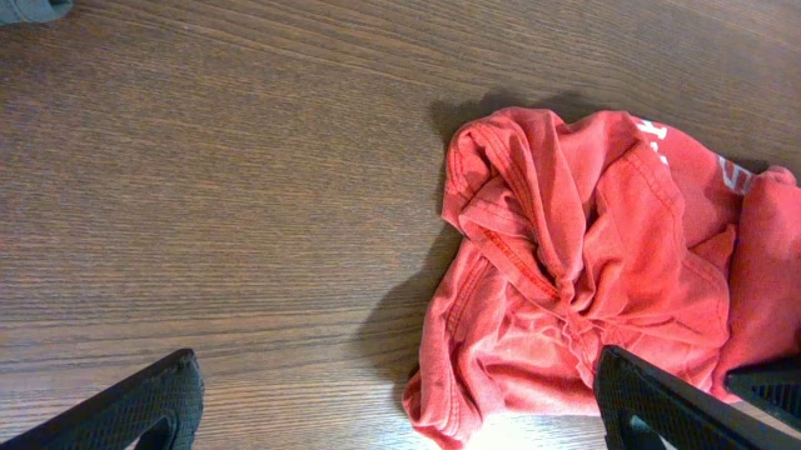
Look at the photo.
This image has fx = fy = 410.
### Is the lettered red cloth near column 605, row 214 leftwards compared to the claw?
nope

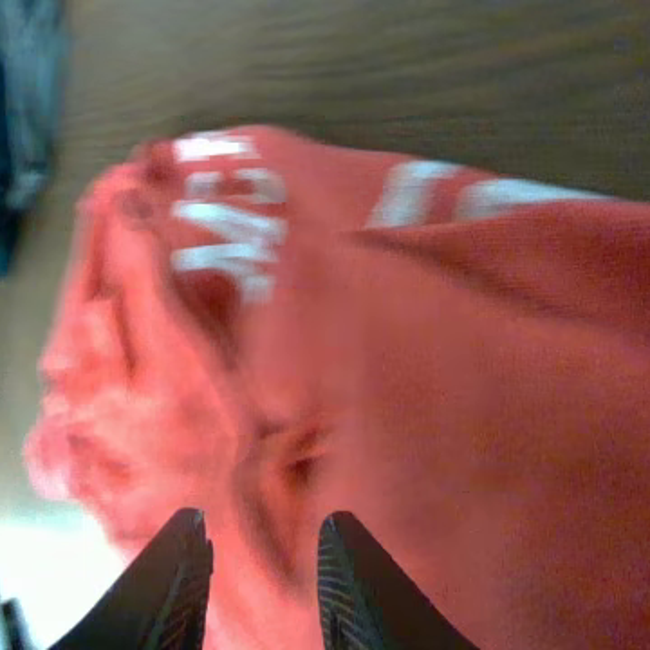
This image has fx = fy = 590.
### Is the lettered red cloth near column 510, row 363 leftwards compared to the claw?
nope

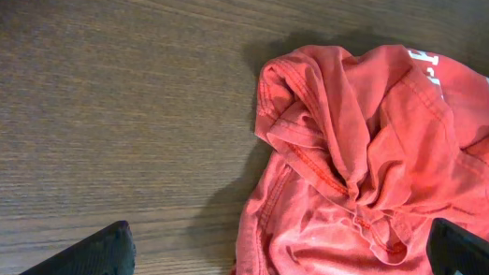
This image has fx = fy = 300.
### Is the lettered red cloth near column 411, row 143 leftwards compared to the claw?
nope

